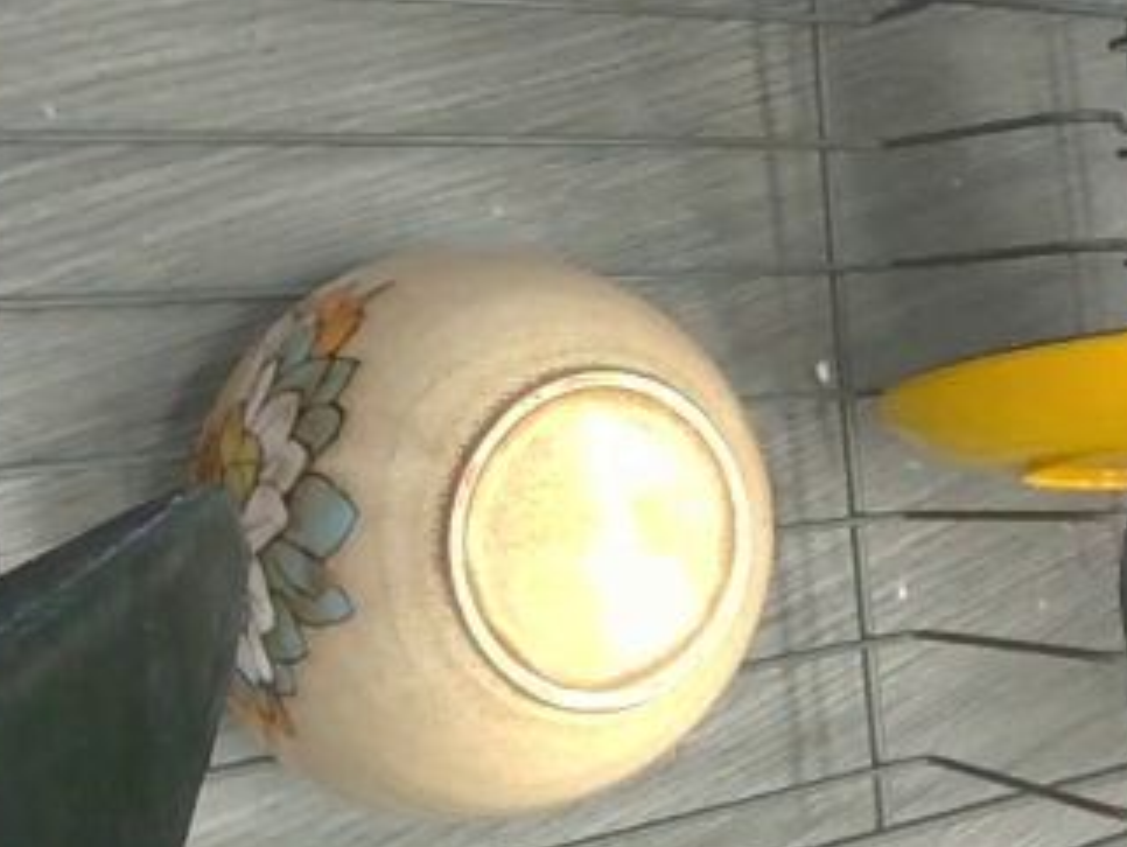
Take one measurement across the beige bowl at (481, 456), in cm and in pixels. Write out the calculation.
True span ~ 10.1 cm
Opposite edges: (442, 251), (536, 807)
Span in the image = sqrt((536 - 442)**2 + (807 - 251)**2) = 564 px
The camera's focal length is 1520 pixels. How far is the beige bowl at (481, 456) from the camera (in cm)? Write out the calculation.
Distance from the camera = focal length * true span / span in the image = 1520 * 10.1 / 564 = 27.2 cm
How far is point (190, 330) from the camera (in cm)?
31.0
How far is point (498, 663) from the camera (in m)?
0.247
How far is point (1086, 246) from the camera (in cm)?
42.8
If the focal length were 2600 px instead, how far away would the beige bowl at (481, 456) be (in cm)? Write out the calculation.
Distance from the camera = focal length * true span / span in the image = 2600 * 10.1 / 564 = 46.6 cm
